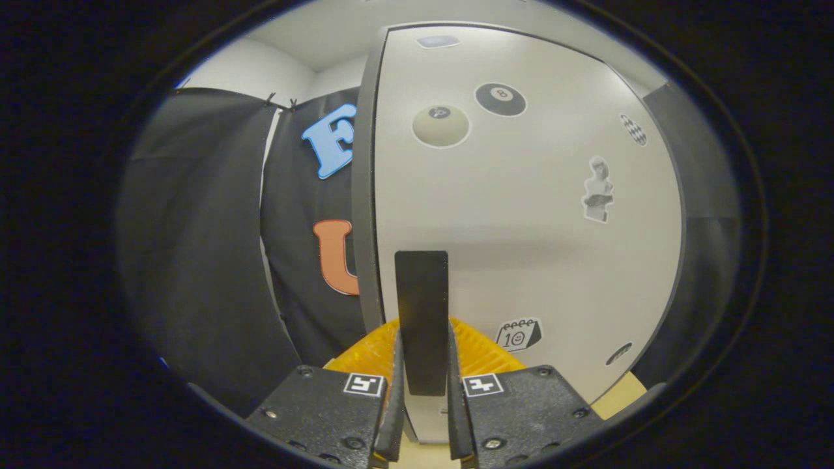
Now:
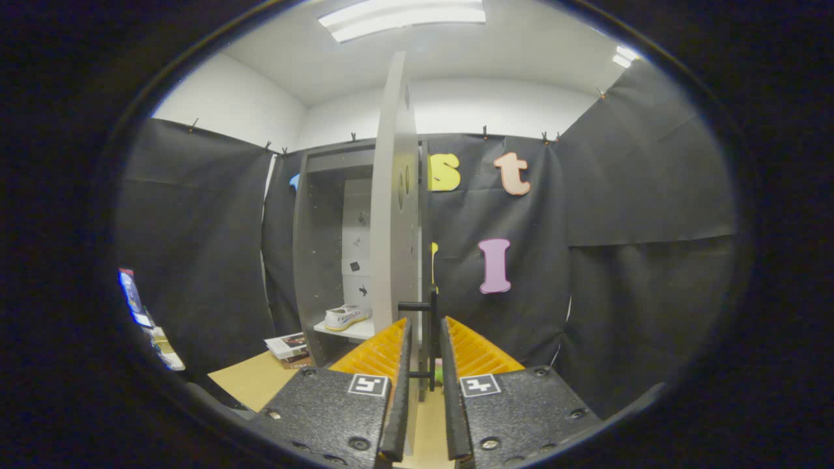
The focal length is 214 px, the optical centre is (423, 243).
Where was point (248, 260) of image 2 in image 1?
[246, 250]
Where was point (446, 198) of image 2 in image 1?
hidden
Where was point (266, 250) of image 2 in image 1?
[268, 235]
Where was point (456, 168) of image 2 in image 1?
hidden
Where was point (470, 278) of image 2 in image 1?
hidden
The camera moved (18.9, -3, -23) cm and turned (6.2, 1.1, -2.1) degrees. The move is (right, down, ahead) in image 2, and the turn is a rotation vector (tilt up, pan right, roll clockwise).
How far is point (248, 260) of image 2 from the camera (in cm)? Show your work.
Match in image 1: (246, 250)
Lens distortion: too large to triangulate
Estimated depth ~ 101.2 cm
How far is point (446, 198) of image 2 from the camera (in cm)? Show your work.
Match in image 1: hidden, so can't triangulate
Estimated depth ~ 104.5 cm
